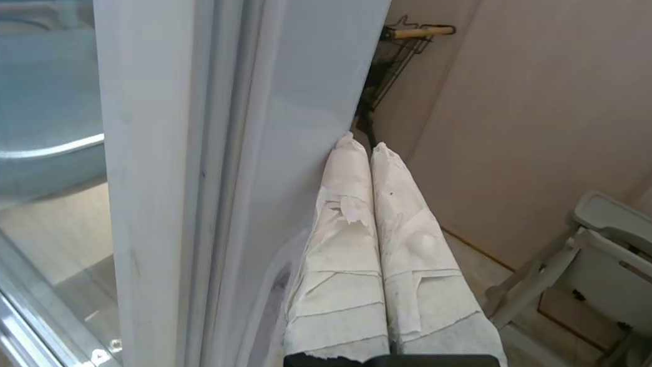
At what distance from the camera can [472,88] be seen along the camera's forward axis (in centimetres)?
166.7

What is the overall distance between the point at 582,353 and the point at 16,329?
1.969 metres

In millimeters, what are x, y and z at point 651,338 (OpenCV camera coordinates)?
(1000, 477, 1209)

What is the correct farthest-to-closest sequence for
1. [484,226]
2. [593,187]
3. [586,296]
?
[484,226], [593,187], [586,296]

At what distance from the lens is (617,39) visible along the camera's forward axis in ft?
4.331

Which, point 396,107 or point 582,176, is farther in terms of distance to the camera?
point 396,107

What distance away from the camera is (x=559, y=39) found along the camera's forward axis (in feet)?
4.631

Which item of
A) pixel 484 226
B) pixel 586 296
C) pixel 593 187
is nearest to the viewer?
pixel 586 296

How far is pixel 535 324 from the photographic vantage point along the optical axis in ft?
5.683

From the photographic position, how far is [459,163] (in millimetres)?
1842

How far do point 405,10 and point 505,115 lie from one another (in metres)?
0.601

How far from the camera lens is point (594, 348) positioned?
5.625ft

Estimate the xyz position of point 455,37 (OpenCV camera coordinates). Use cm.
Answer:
(52.5, -58.8, 162.1)

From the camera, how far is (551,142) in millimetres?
1571

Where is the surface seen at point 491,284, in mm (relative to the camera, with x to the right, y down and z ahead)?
(752, 460, 1811)

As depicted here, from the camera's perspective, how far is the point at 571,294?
1.270 m

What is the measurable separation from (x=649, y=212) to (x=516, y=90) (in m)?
0.651

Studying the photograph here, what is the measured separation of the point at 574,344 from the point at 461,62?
4.243 feet

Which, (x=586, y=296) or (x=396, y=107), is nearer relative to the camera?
(x=586, y=296)

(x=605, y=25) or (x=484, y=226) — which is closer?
(x=605, y=25)

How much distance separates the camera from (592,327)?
66.57 inches

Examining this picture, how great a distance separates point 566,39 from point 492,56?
0.255 metres

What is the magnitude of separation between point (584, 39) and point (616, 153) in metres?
0.435
